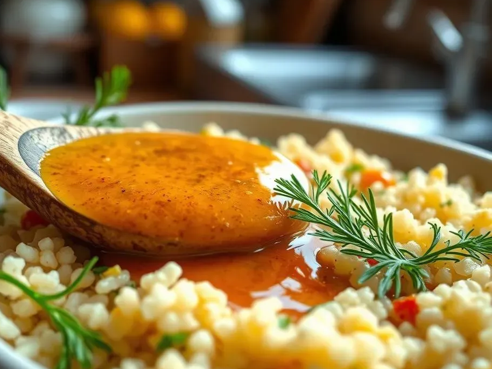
1. Seen from the camera, which is farther off, pixel column 126, row 230 or the fresh dill sprig at column 104, row 98? Tell me briefly.
The fresh dill sprig at column 104, row 98, I'd say.
2. Seen from the camera, which is farther off, the orange vegetable bit at column 375, row 178 or pixel column 89, row 230? Tell me briefly.
The orange vegetable bit at column 375, row 178, I'd say.
3. Please estimate how far pixel column 277, row 274 lies from the fresh dill sprig at column 104, row 98. A rough figure will do. Tell me briefly.
About 10 centimetres apart.
4. Find the depth of pixel column 403, row 235. A rough figure will do. Tell me briefly.
Around 27 centimetres.
5. Give me the depth of pixel column 277, row 274. A rough figure will do. Tell me briefly.
The camera is 26 centimetres from pixel column 277, row 274.
